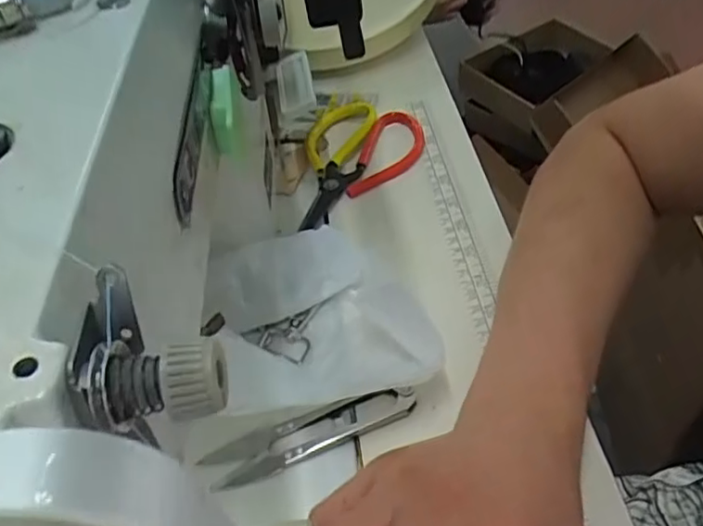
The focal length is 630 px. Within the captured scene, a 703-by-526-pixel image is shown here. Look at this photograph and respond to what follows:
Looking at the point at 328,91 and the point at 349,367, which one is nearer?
the point at 349,367

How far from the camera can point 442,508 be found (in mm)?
232

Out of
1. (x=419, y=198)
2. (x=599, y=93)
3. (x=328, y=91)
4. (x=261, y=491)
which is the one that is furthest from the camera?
(x=599, y=93)

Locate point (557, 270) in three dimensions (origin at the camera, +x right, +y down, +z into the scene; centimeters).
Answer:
(11.3, 0.4, 34.3)

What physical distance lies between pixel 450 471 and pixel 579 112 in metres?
1.21

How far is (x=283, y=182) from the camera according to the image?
45.9 centimetres

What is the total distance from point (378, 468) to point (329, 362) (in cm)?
10.5

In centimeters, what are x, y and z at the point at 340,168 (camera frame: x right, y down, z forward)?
(-0.8, -7.2, 47.4)

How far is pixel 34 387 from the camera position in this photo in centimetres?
10.5

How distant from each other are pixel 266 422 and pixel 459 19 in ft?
4.43

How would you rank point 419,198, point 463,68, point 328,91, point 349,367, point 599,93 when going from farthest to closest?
point 463,68
point 599,93
point 328,91
point 419,198
point 349,367

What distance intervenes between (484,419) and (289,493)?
11.0 cm

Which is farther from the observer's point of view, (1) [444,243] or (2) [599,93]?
(2) [599,93]

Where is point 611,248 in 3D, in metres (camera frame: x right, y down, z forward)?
(0.149, -0.008, 0.357)

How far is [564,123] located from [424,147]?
0.90m

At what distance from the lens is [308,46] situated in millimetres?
503

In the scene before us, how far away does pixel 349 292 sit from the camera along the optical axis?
1.266ft

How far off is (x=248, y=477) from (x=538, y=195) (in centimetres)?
23.4

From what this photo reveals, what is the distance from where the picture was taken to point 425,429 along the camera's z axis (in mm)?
337

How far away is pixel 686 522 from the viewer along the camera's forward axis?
1.426 ft

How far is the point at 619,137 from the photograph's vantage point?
0.37 m

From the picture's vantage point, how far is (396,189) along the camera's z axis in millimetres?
465

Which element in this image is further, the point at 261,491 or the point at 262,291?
the point at 262,291
